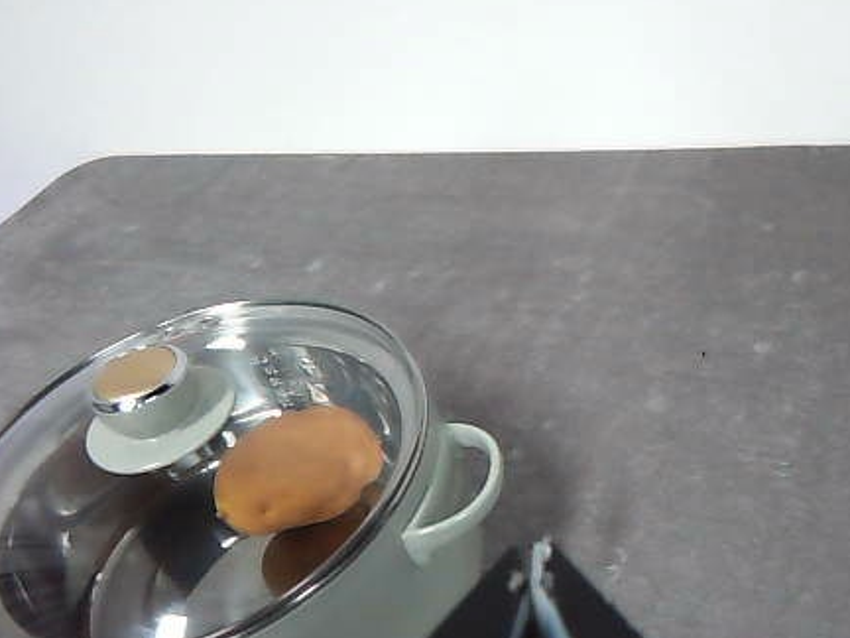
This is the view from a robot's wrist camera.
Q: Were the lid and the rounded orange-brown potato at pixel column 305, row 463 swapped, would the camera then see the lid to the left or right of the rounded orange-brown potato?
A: right
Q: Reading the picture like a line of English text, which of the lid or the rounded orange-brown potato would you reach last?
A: the rounded orange-brown potato
